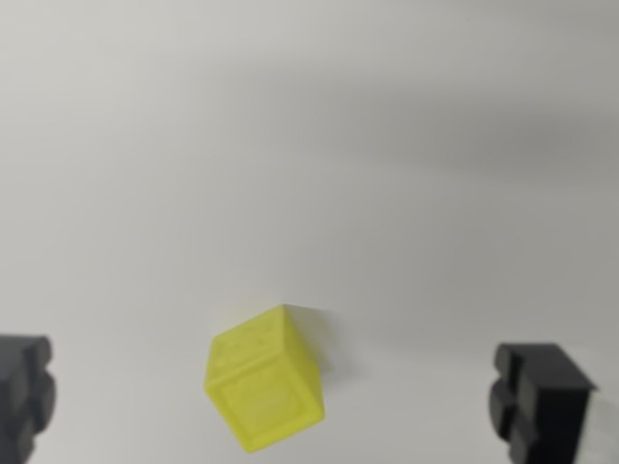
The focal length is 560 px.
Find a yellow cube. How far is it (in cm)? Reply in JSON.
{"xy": [262, 379], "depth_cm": 33.0}
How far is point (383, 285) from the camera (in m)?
0.37
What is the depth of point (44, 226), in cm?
35.3
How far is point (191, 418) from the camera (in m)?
0.40
